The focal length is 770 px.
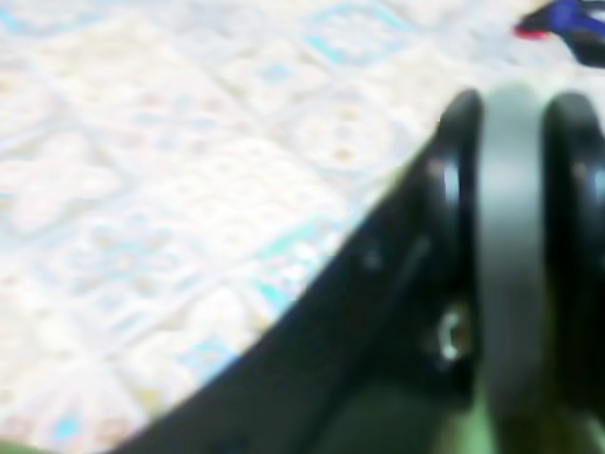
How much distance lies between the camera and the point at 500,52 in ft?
2.200

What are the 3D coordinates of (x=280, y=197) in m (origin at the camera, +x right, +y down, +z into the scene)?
(-0.012, -0.021, 0.565)

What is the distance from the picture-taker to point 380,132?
0.607 m

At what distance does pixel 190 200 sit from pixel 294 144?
8.6cm

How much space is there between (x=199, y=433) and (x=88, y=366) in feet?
1.445

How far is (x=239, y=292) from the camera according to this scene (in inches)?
20.30

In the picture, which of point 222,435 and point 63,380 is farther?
point 63,380

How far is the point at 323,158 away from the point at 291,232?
0.243 ft

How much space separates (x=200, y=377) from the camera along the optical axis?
478 mm

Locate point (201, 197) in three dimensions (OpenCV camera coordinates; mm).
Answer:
(-63, -21, 567)

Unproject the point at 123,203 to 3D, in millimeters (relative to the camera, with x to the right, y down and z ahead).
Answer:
(-111, -17, 564)

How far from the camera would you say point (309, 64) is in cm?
65.8

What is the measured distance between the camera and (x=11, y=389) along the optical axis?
18.97 inches

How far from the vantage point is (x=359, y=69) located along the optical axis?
0.652 m

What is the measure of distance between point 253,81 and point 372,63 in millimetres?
98

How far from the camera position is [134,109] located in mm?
622

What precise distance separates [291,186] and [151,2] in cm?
24.2

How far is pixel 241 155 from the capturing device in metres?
0.592

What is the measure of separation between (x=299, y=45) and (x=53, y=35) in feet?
0.610
